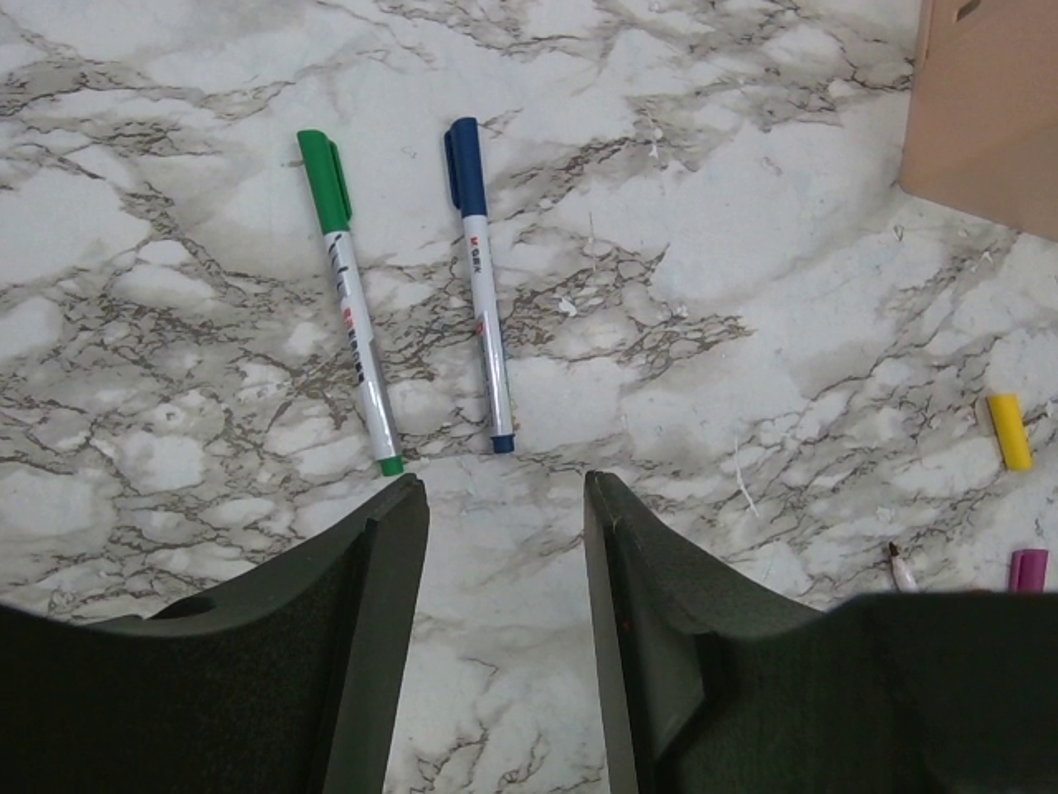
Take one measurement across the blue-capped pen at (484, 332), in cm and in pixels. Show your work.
Physical size: about 13.9 cm
Opposite edges: (459, 120), (499, 452)
Size in the image = sqrt((499 - 459)^2 + (452 - 120)^2) = 334 px
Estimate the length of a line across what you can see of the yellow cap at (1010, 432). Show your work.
Physical size: about 4.1 cm
Opposite edges: (1001, 395), (1020, 470)
Size in the image = sqrt((1020 - 1001)^2 + (470 - 395)^2) = 77 px
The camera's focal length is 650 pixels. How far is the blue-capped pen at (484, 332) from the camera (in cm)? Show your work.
Depth = focal length * physical size / size in the image = 650 * 13.9 / 334 = 27.1 cm
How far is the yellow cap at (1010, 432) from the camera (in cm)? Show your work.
Depth = focal length * physical size / size in the image = 650 * 4.1 / 77 = 34.6 cm
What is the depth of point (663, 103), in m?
0.303
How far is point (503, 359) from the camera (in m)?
0.273
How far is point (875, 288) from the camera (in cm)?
32.7
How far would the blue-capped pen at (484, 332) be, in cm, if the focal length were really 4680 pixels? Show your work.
Depth = focal length * physical size / size in the image = 4680 * 13.9 / 334 = 194.8 cm
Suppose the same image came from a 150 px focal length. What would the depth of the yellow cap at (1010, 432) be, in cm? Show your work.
Depth = focal length * physical size / size in the image = 150 * 4.1 / 77 = 8.0 cm
